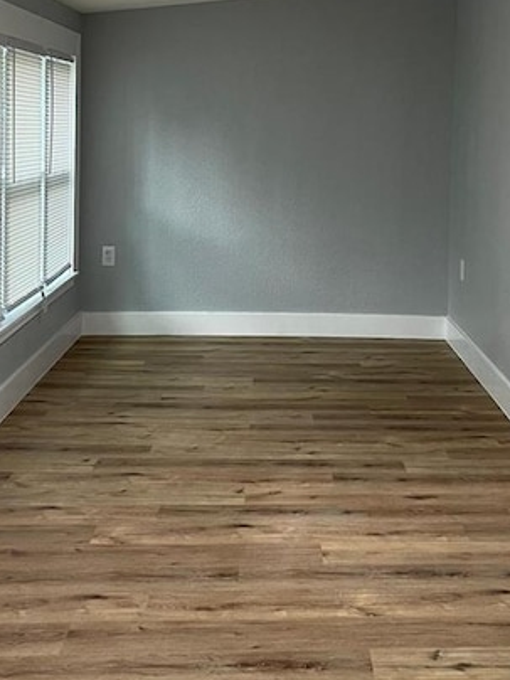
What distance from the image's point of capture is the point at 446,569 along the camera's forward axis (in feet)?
9.96

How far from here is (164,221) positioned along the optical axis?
6.05 metres

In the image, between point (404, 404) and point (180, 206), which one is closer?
point (404, 404)

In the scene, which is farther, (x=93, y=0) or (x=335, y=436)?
(x=93, y=0)

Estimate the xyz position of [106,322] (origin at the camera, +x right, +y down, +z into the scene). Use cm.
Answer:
(-91, -12, 619)

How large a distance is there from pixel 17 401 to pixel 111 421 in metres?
0.54

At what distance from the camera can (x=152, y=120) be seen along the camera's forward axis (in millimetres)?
5926

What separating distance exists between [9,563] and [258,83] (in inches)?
142

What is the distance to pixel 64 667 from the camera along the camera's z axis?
255cm

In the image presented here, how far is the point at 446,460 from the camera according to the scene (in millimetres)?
4000

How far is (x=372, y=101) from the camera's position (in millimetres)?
5854

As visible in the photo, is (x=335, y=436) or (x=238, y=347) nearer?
(x=335, y=436)

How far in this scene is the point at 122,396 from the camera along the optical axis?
192 inches

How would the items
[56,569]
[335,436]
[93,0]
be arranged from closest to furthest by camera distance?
1. [56,569]
2. [335,436]
3. [93,0]

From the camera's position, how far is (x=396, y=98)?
19.2 feet

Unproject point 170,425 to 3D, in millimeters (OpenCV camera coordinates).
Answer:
(-362, 358, 4437)

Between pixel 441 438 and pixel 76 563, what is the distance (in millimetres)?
1770

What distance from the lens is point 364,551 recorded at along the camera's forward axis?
10.4 ft

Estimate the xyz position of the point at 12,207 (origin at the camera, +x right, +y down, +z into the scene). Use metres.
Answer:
(-1.10, -0.60, 4.51)

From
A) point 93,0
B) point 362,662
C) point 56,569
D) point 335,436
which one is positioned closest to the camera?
point 362,662

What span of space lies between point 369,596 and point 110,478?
1269 mm

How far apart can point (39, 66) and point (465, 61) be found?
2360 mm

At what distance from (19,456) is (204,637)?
159 centimetres
